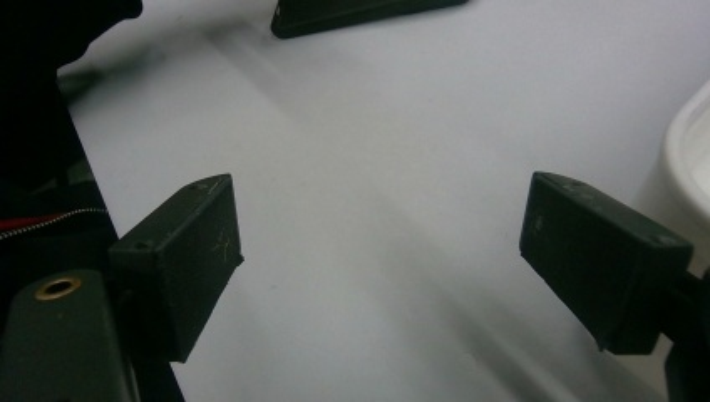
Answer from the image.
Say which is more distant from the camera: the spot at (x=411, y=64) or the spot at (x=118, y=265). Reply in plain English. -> In terms of distance to the camera, between the spot at (x=411, y=64) and the spot at (x=118, y=265) the larger belongs to the spot at (x=411, y=64).
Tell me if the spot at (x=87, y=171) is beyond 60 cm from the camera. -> No
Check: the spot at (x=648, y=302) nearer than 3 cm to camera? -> No
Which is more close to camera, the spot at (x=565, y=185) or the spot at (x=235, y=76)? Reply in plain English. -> Looking at the spot at (x=565, y=185) and the spot at (x=235, y=76), what sits nearer the lens is the spot at (x=565, y=185).
